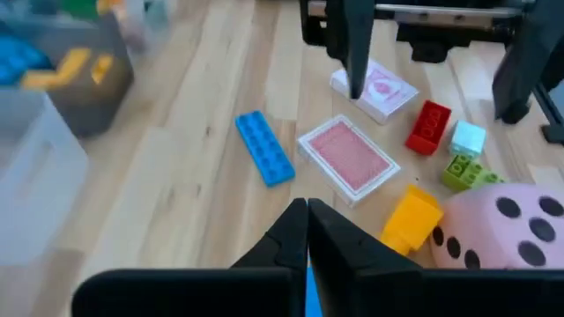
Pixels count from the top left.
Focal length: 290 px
What distance is the yellow brick at (418, 214) from the camera at (m)? Return JSON.
Answer: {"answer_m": 0.239}
Teleop here, how wide is the blue brick at (273, 163) so I can set the jaws (m)? Return JSON.
Answer: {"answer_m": 0.032}
depth from camera for the white bin at (44, 158)
(in m) Return JSON.
Answer: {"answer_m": 0.243}
what depth is the blue brick at (273, 163) at
(in m) Return JSON.
Answer: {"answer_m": 0.300}
